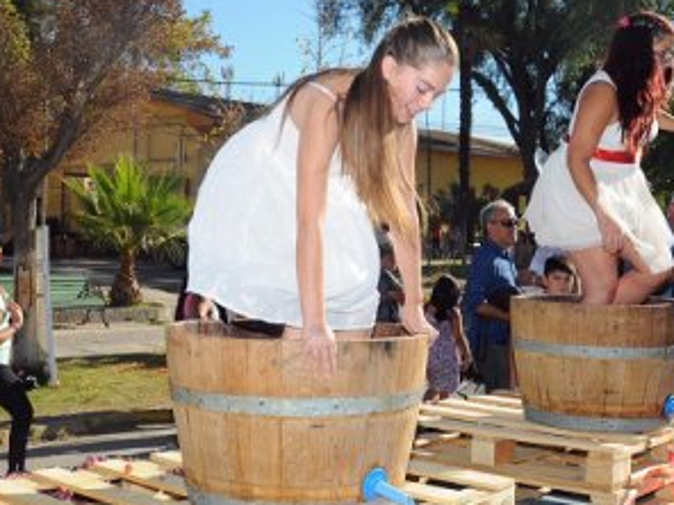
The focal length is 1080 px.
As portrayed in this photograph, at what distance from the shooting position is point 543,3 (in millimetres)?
32609

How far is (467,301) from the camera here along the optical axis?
8912 millimetres

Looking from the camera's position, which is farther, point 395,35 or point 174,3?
point 174,3

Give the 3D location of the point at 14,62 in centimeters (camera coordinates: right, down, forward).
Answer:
(-696, -410, 2302)

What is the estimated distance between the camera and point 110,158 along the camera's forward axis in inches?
1474

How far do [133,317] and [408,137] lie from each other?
51.9ft

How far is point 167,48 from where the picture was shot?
2515 centimetres

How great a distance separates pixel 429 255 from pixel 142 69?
16020mm

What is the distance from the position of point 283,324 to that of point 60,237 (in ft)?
114

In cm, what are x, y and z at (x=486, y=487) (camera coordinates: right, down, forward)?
(50, 79, 373)

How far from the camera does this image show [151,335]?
55.5ft

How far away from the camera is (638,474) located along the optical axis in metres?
4.53

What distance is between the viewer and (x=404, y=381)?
10.4 feet

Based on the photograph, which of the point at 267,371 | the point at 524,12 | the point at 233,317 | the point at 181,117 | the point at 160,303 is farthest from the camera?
the point at 181,117

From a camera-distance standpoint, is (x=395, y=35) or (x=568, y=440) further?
(x=568, y=440)

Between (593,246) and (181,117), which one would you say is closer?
(593,246)

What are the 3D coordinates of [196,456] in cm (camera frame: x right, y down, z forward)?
(-41, 60, 324)

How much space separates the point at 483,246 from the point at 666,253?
12.3ft

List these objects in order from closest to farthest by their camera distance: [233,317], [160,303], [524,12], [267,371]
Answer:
1. [267,371]
2. [233,317]
3. [160,303]
4. [524,12]

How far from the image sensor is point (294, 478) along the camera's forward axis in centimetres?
310

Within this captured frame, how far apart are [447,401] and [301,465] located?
2508mm

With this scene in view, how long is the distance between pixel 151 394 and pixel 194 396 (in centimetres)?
868

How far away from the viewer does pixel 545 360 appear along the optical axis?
4652 mm
